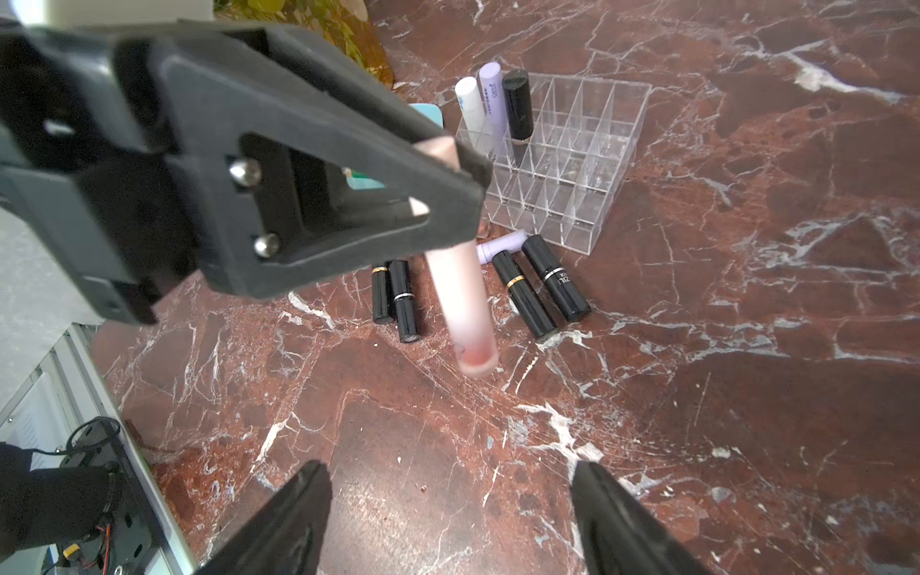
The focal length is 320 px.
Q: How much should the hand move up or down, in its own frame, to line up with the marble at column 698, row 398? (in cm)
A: 6.9 down
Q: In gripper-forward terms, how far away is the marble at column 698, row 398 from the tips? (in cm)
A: 10.2
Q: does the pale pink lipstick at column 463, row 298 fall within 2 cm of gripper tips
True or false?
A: False.
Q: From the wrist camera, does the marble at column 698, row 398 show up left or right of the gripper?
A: right
